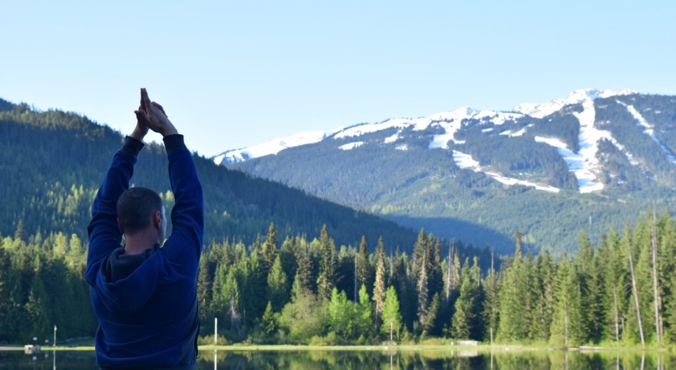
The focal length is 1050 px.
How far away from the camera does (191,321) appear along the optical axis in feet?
19.4

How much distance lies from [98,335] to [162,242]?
0.69 metres

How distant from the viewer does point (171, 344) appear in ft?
19.1

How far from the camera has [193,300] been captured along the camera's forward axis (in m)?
5.87

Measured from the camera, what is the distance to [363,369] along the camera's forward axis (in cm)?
7700

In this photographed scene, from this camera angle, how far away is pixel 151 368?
5840mm

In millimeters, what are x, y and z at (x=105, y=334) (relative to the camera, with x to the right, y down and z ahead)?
(-1328, 856, 6004)

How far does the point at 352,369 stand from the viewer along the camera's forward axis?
7756 cm

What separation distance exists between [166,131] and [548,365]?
7614cm

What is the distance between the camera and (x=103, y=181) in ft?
21.0

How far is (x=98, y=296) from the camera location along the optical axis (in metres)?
5.87

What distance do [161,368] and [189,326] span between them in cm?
28

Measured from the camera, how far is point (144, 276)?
5594 mm

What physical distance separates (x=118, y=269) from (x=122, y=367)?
58cm

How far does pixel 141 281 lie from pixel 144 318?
1.00 ft

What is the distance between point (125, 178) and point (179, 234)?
32.5 inches

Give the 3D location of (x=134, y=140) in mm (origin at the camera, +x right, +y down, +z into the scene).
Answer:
(-1273, -279, 6559)

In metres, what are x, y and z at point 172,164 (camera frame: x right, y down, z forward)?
(-0.97, -0.12, 6.15)
